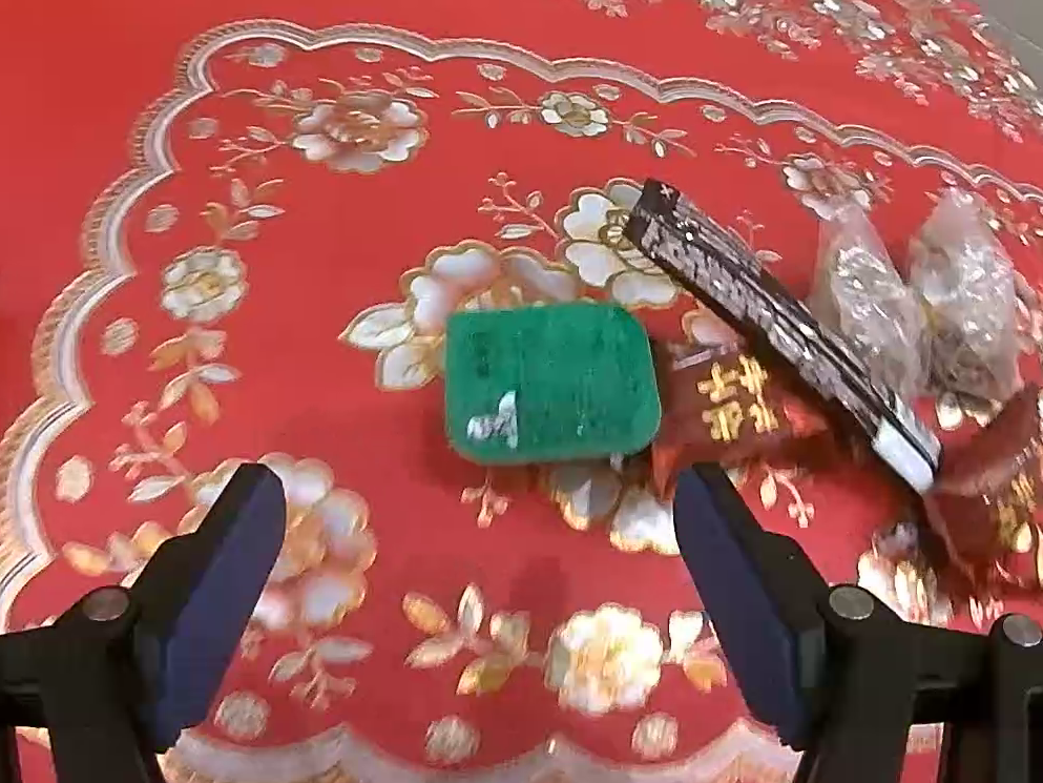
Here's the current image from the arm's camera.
Want the red floral cloth near (261,106) farther from the image centre? Push it from which side, left or right?
right
To centre the red floral cloth near (261,106), which direction would be counterproductive to pan, right or left?
right
